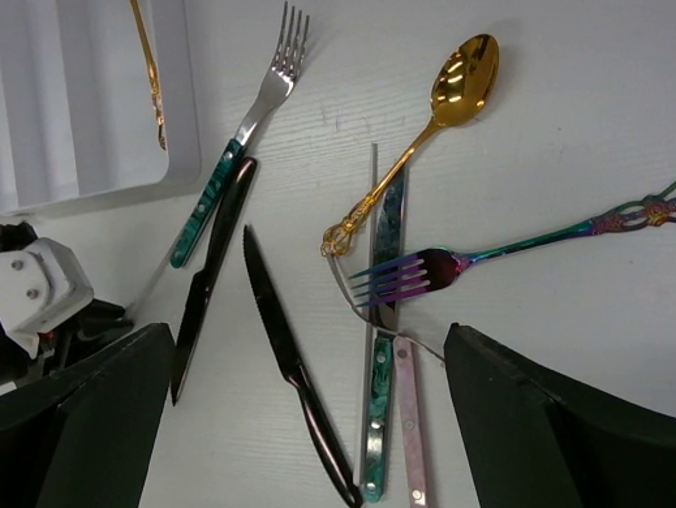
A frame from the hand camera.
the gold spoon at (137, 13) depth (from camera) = 39.6cm
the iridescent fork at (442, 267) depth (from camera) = 32.2cm
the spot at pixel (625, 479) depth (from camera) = 6.4cm
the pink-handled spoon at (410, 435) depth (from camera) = 33.7cm
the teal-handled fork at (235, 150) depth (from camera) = 36.9cm
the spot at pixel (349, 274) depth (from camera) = 35.0cm
